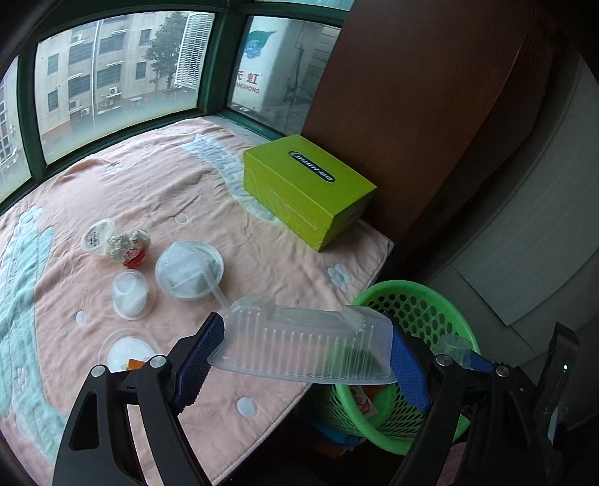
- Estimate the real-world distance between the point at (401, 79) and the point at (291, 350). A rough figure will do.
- approximately 42 centimetres
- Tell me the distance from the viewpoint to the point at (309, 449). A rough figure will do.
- approximately 38 centimetres
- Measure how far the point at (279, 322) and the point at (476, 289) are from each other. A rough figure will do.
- approximately 77 centimetres
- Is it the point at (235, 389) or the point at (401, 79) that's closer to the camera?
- the point at (235, 389)
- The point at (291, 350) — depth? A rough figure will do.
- approximately 10 centimetres
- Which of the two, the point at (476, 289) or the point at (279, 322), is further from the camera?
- the point at (476, 289)
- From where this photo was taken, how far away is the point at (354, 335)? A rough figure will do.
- approximately 10 centimetres
